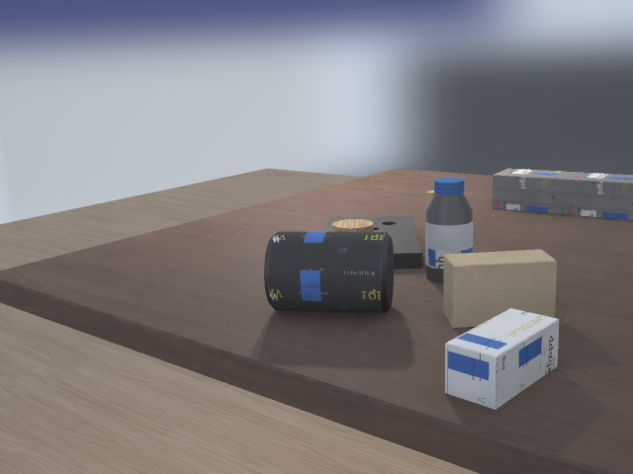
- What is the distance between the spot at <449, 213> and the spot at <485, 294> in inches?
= 5.2
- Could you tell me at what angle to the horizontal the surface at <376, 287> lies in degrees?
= 86
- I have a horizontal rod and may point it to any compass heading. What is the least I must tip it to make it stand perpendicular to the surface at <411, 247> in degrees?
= 90
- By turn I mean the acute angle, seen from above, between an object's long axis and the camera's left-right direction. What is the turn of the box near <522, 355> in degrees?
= 46
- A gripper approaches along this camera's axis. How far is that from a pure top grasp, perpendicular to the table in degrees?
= 76
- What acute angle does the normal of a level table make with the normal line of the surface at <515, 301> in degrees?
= 90
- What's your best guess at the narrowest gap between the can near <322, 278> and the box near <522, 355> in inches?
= 4.6
